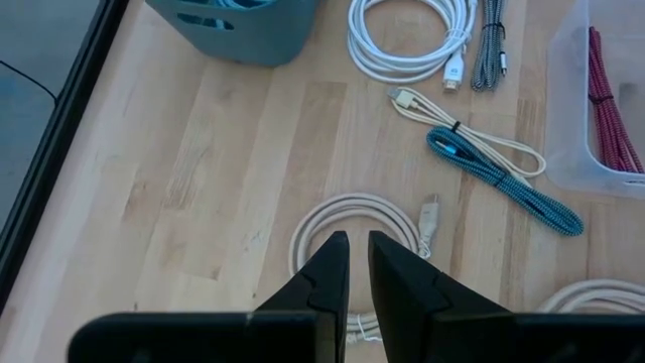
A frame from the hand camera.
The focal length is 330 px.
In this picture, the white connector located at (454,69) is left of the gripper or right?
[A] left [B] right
B

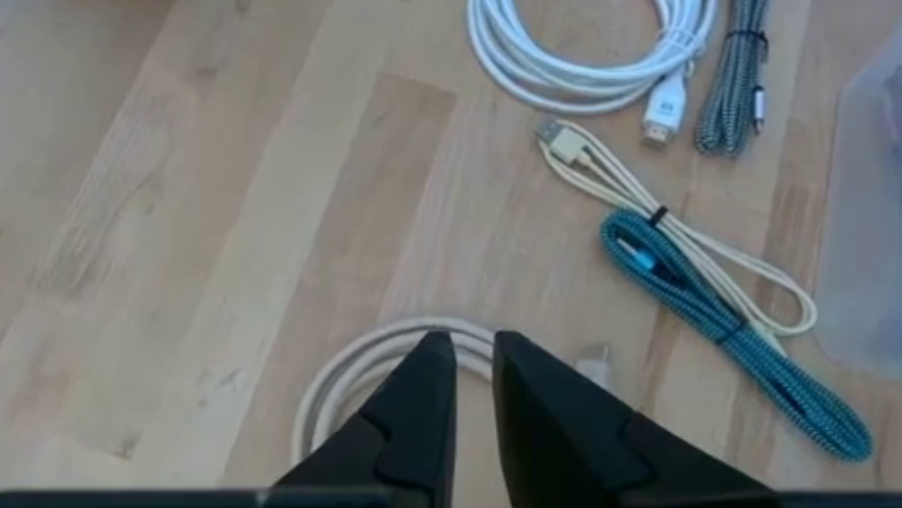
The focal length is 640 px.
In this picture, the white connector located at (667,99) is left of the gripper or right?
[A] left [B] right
B

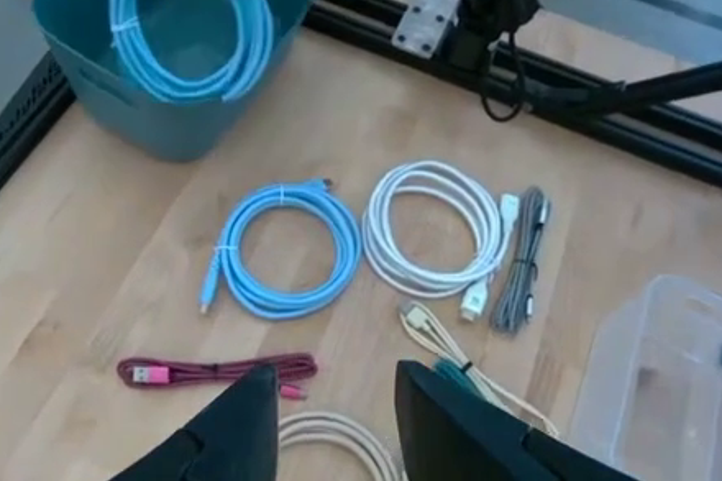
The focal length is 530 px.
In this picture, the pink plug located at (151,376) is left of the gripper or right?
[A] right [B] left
B

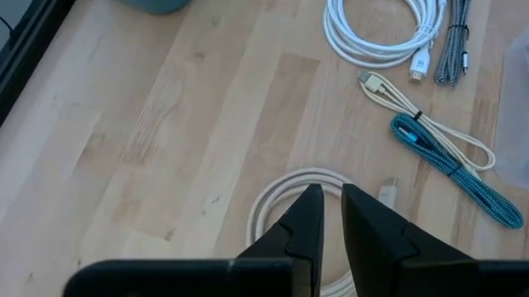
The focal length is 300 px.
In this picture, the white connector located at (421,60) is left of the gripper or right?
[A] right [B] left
A

